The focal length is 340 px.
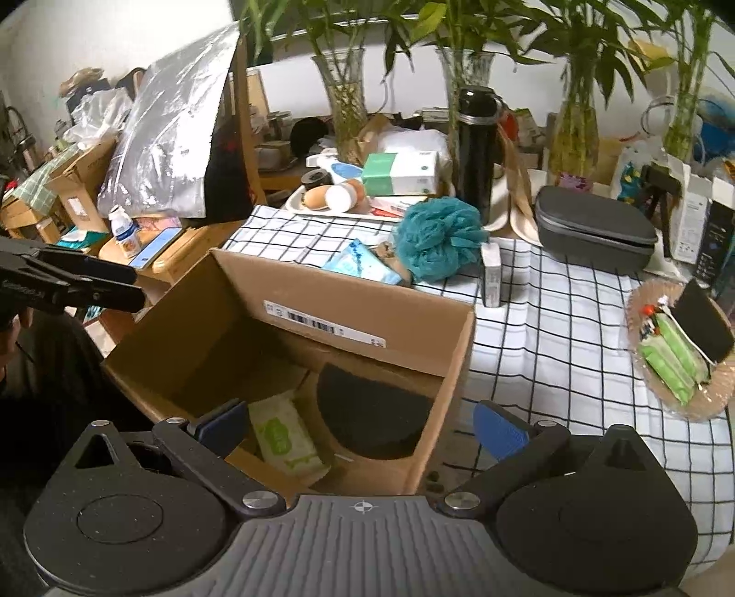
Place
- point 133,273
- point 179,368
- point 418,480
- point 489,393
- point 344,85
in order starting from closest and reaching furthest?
point 418,480, point 133,273, point 179,368, point 489,393, point 344,85

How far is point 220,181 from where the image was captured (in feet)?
2.415

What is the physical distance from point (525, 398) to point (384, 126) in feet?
2.126

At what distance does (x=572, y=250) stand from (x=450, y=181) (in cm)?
25.5

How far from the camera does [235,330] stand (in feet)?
1.182

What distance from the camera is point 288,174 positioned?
1.007 metres

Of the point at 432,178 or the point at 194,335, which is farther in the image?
the point at 432,178

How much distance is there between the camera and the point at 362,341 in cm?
29.3

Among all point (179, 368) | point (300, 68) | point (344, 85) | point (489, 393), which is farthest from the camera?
point (300, 68)

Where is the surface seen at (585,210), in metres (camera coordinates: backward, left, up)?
(-0.437, -0.346, 0.170)

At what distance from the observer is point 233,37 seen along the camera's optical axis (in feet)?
1.939

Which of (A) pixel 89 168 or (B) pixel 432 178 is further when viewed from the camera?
(A) pixel 89 168

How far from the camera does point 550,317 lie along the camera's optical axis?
40.6 centimetres

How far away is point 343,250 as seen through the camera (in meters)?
0.519

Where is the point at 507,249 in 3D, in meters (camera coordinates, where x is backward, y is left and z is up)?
(-0.510, -0.230, 0.111)

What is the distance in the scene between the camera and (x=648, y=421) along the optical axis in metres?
0.284

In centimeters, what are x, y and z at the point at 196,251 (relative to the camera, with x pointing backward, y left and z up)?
(-73.5, 39.3, 15.9)

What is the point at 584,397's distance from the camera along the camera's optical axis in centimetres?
32.4

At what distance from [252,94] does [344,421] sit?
142.9 cm

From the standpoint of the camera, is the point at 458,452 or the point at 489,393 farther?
the point at 489,393

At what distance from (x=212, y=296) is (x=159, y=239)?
560mm

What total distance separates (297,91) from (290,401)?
128.7cm

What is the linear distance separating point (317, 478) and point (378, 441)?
0.067 metres
